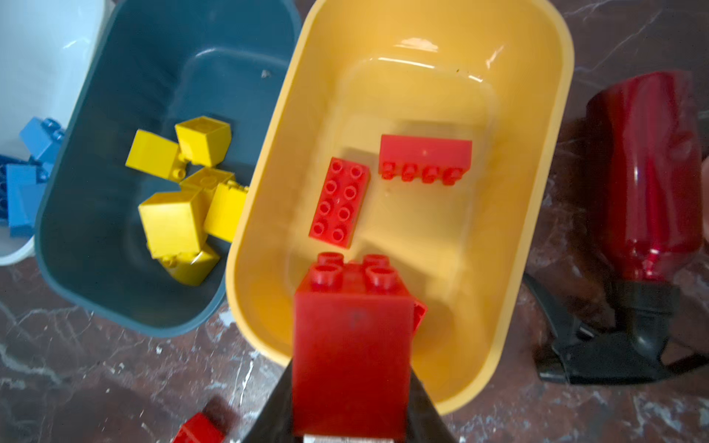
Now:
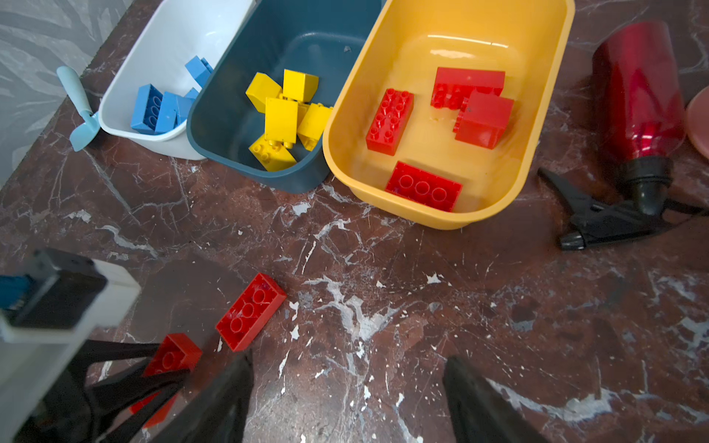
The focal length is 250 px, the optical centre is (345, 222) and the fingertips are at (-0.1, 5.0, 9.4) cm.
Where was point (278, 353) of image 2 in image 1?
out of view
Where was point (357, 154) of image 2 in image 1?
[292, 245]
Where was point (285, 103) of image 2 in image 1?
[172, 208]
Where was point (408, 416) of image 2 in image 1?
out of view
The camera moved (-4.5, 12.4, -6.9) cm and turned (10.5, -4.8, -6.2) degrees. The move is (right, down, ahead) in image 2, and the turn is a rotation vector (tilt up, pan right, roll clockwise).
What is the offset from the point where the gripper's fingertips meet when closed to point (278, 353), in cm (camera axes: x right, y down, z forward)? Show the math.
Match in image 1: out of view, so can't triangulate
Depth ≈ 24.3 cm
Right of the camera ≈ -6.5 cm
Down from the camera ≈ 11.9 cm
Offset = (right, down, depth) - fingertips = (-6.5, 11.9, 24.3) - (-0.1, 5.0, 9.4) = (-6.4, 6.9, 14.9) cm
Between the fingers? no
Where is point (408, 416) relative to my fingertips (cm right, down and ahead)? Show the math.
Match in image 1: out of view, so can't triangulate
Depth ≈ 20.4 cm
Right of the camera ≈ 5.2 cm
Down from the camera ≈ 14.8 cm
Offset = (right, down, depth) - fingertips = (5.2, 14.8, 20.4) - (-0.1, 5.0, 9.4) = (5.3, 9.8, 11.0) cm
Between the fingers? no
